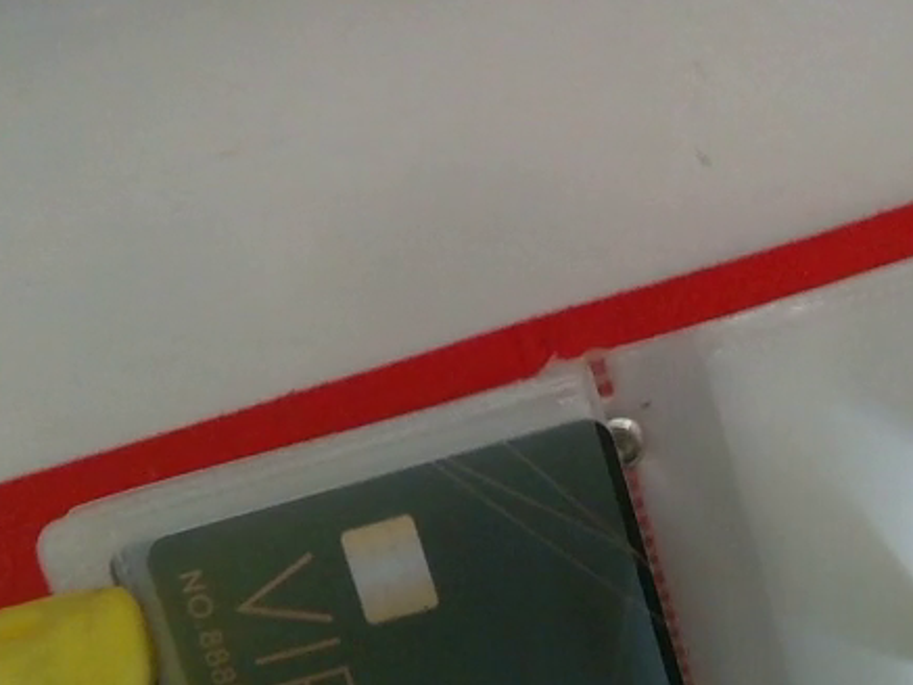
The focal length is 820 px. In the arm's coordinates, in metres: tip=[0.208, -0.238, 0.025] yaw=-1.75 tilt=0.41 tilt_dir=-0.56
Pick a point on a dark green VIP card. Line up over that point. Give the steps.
Dark green VIP card: at (435, 656)
Where the gripper would land: (551, 625)
Offset right in the picture ≈ -0.013 m
Offset up in the picture ≈ -0.003 m
Picture right, in the arm's axes = (cos(yaw), sin(yaw)) = (cos(-1.75), sin(-1.75)) = (-0.178, -0.984)
Picture up, in the arm's axes = (-sin(yaw), cos(yaw)) = (0.984, -0.178)
Move = offset right · picture right + offset up · picture up = -0.013 · (-0.178, -0.984) + (-0.003) · (0.984, -0.178) = (-0.001, 0.013) m
New position = tip + move = (0.208, -0.238) + (-0.001, 0.013) = (0.207, -0.225) m
Distance to move = √((-0.001)² + 0.013²) = 0.013 m
Lined up already (within 0.02 m)? 0.013 < 0.02, so yes
